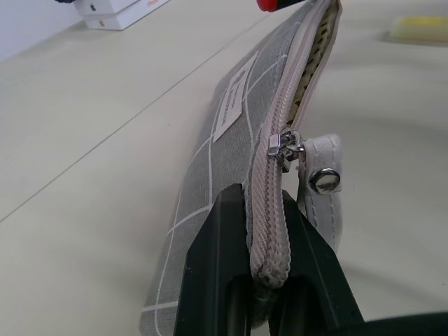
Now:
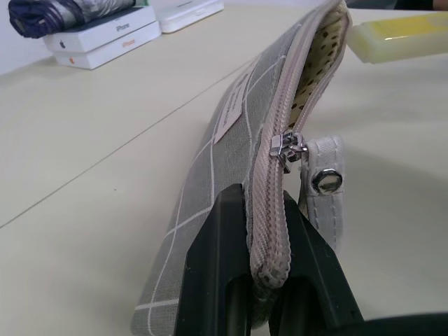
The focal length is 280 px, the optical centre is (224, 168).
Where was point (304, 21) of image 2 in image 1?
moved
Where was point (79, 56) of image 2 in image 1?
[109, 17]
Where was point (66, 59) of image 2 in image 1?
[96, 22]
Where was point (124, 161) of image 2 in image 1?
[170, 106]
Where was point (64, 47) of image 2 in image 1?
[94, 9]
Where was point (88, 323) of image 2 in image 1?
[164, 223]
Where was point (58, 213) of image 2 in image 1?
[120, 151]
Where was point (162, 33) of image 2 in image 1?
out of view
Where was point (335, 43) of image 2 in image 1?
moved
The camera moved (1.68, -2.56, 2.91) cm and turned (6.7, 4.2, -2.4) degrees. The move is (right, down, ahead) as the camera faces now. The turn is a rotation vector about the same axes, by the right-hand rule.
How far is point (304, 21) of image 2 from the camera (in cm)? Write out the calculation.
Same point in image 1: it moved, so can't triangulate
Estimated depth: about 11.2 cm
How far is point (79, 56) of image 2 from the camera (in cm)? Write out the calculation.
Same point in image 1: (109, 17)
Lens distortion: small
Corrected for the turn = (109, 17) rotated by (-6.7, -4.2, 2.4) degrees = (97, 48)
Shift in x = 97 - 79 = 18 px
Pixels from centre = 97 - 224 = -127 px
Depth = (focal length * move right - pixels from centre * move ahead) / shift = (280 * 1.68 - (-127) * 2.91) / 18 = (470.4 - (-369.57)) / 18 = 839.97 / 18 = 46.7 cm
